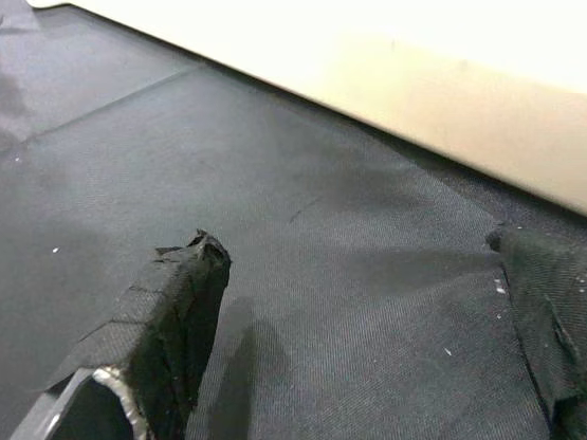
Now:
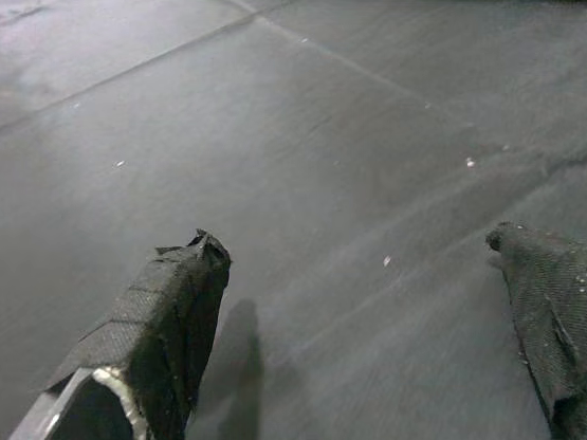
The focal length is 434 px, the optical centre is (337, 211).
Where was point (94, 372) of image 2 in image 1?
on the gripper
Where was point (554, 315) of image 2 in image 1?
on the gripper
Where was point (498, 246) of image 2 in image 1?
on the gripper
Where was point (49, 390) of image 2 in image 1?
on the gripper
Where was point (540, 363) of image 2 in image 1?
on the gripper
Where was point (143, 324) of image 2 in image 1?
on the gripper
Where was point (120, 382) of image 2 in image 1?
on the gripper
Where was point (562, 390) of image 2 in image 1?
on the gripper
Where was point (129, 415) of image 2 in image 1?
on the gripper
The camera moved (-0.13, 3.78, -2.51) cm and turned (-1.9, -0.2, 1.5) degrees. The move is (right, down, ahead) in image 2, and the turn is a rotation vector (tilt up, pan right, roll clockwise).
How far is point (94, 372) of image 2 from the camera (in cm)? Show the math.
Match in image 1: it moves with the camera, so can't triangulate
Depth by eye: about 5.8 cm
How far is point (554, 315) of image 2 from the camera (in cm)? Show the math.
Match in image 1: it moves with the camera, so can't triangulate
Depth by eye: about 7.7 cm
